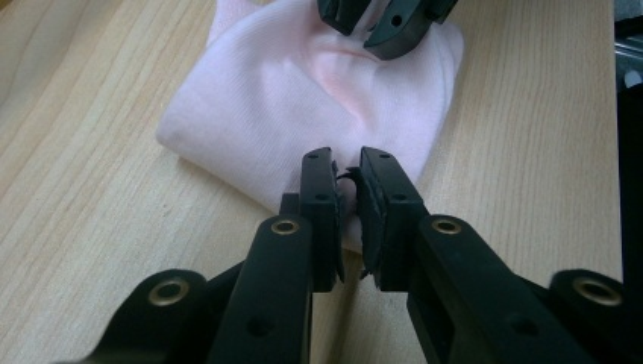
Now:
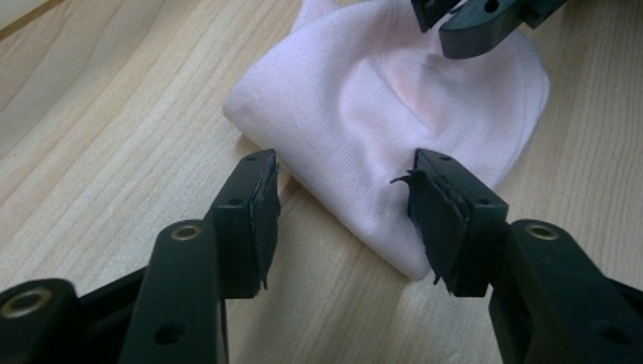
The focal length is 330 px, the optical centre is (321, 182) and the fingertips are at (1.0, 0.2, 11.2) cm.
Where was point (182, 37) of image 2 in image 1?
[103, 47]
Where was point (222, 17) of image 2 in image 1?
[140, 22]
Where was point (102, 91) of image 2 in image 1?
[29, 113]
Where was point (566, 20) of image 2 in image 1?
out of view
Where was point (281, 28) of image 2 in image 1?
[198, 26]
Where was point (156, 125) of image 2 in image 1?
[87, 137]
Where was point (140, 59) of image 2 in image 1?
[63, 76]
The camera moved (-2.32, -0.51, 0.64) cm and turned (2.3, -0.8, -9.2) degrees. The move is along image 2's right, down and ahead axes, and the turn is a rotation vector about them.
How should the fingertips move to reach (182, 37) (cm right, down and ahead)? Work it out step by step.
Same point in image 1: (103, 47)
Lens distortion: small
Without the rotation = (103, 47) rotated by (-2.3, 0.8, 9.2) degrees = (136, 32)
Disparity in x = 136 - 182 = -46 px
Pixels from centre = 136 - 321 = -185 px
Depth = (focal length * move right - pixels from centre * move ahead) / disparity = (330 * (-2.32) - (-185) * 0.64) / (-46) = (-765.6 - (-118.4)) / (-46) = -647.2 / (-46) = 14.1 cm
Right of the camera = (x - centre x) * depth / focal length = (182 - 321) * 14.1 / 330 = -5.9 cm
Down from the camera = (y - centre y) * depth / focal length = (37 - 182) * 14.1 / 330 = -6.2 cm
From the fingertips = (right, down, depth) - fingertips = (-5.9, -6.2, 14.1) - (1.0, 0.2, 11.2) = (-6.9, -6.4, 2.9) cm
Between the fingers? no
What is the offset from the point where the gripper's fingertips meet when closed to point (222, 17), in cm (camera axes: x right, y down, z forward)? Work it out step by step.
Same point in image 1: (140, 22)
Lens distortion: small
Without the rotation = (140, 22) rotated by (-2.3, 0.8, 9.2) degrees = (175, 13)
Disparity in x = 175 - 222 = -47 px
Pixels from centre = 175 - 321 = -146 px
Depth = (focal length * move right - pixels from centre * move ahead) / disparity = (330 * (-2.32) - (-146) * 0.64) / (-47) = (-765.6 - (-93.44)) / (-47) = -672.16 / (-47) = 14.3 cm
Right of the camera = (x - centre x) * depth / focal length = (222 - 321) * 14.3 / 330 = -4.3 cm
Down from the camera = (y - centre y) * depth / focal length = (17 - 182) * 14.3 / 330 = -7.2 cm
From the fingertips = (right, down, depth) - fingertips = (-4.3, -7.2, 14.3) - (1.0, 0.2, 11.2) = (-5.3, -7.4, 3.1) cm
Between the fingers? no
